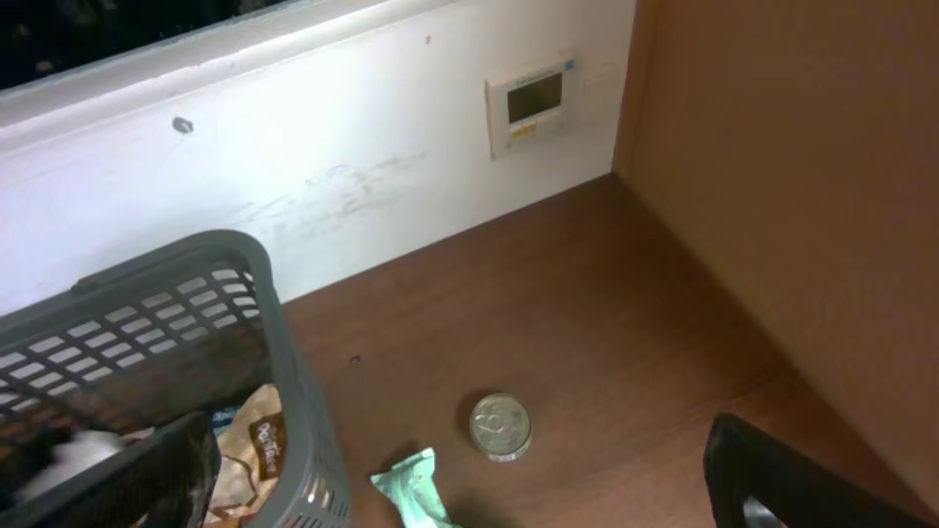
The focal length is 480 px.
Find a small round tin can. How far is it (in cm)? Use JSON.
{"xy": [501, 424], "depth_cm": 57.7}
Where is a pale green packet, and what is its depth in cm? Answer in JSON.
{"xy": [405, 484], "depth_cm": 53.0}
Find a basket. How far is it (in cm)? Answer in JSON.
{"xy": [154, 345], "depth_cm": 52.6}
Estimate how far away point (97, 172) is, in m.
0.489
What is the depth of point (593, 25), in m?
0.608
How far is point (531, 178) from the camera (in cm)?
77.8
